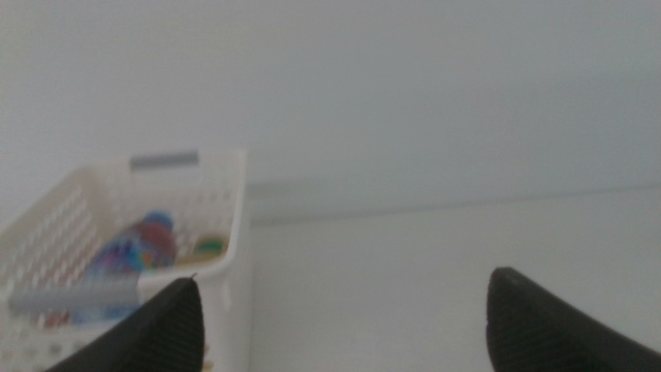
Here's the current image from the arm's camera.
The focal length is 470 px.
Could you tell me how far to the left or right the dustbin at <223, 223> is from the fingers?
Compared with the fingertips, the dustbin at <223, 223> sits off to the side by 0.128 m to the left.
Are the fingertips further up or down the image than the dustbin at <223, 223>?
In the image, the fingertips appear further down.
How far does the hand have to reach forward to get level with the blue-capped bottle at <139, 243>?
To be level with the blue-capped bottle at <139, 243>, the gripper must still advance 0.270 m.
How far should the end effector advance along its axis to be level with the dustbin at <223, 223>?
The along-axis distance from the fingertips to the dustbin at <223, 223> works out to 0.393 m.
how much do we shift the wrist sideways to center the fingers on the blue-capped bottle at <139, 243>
Centering the tool tip on the blue-capped bottle at <139, 243> calls for a sideways translation of 0.172 m to the left.
